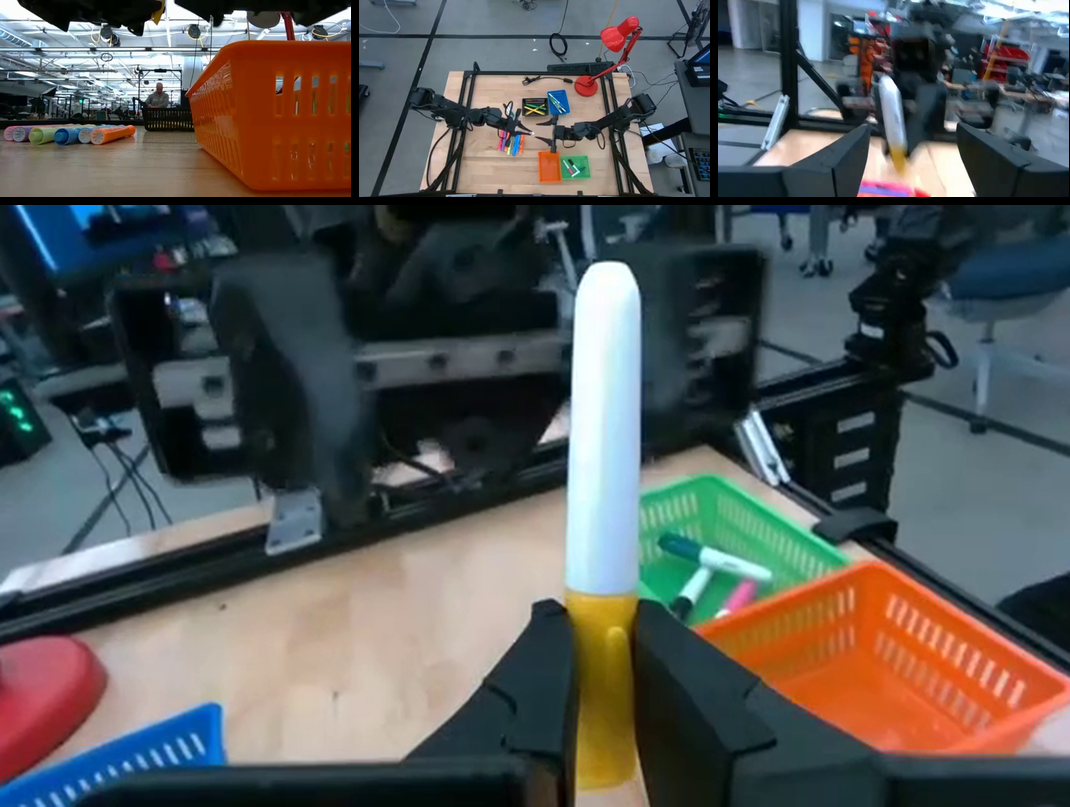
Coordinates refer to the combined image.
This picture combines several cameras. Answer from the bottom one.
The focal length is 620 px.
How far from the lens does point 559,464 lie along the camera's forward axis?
2.024 ft

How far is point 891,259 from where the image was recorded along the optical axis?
626 mm

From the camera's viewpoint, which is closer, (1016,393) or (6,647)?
(6,647)

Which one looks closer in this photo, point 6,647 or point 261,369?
point 261,369

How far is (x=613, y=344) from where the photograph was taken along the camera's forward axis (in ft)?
0.318

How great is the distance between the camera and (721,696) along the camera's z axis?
0.071 metres

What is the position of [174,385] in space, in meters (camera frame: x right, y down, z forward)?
(-0.096, -0.032, 0.165)

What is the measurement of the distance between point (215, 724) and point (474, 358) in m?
0.264

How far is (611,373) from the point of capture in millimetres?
97

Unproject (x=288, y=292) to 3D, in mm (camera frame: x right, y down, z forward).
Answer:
(-61, -53, 154)

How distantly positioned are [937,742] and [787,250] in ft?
15.964

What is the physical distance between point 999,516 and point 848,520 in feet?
5.328

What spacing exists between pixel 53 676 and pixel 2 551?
3.130 m

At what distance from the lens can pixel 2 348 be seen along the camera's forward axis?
4303mm

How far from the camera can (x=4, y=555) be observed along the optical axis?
2.749m

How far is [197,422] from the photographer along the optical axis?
0.559 feet

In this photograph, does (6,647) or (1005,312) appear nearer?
(6,647)
